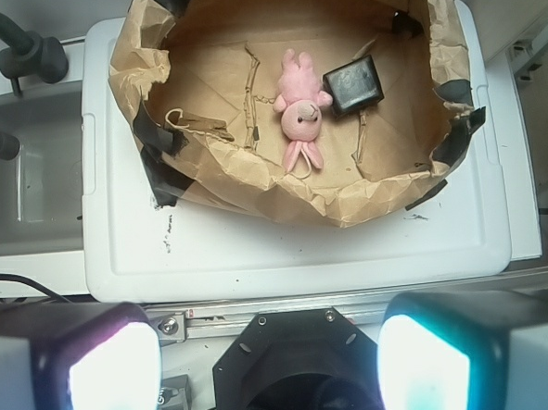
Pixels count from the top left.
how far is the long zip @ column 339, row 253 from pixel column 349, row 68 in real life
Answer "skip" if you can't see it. skip
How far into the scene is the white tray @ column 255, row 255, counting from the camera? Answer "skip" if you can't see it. Roughly 0.279 m from the viewpoint.
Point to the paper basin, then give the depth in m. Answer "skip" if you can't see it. column 348, row 203, 0.186 m
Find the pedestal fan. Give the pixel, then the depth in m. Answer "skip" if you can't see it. skip
